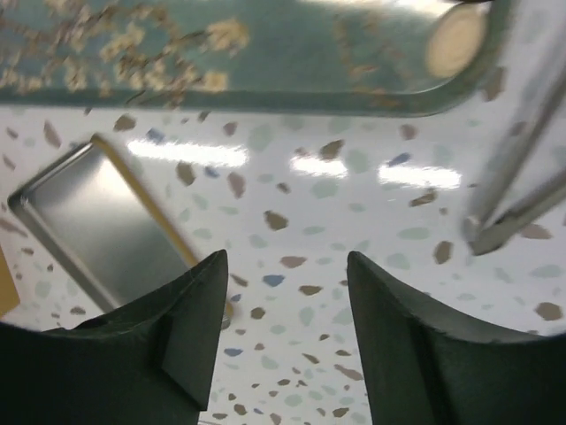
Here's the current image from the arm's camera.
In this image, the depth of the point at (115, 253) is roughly 31.2 centimetres.
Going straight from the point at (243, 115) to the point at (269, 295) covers 15.3 centimetres.
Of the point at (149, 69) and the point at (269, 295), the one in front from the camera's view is the point at (149, 69).
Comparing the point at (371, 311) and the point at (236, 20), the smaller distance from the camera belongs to the point at (371, 311).
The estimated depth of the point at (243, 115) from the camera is 23.8 centimetres.
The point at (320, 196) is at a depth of 25.5 centimetres.
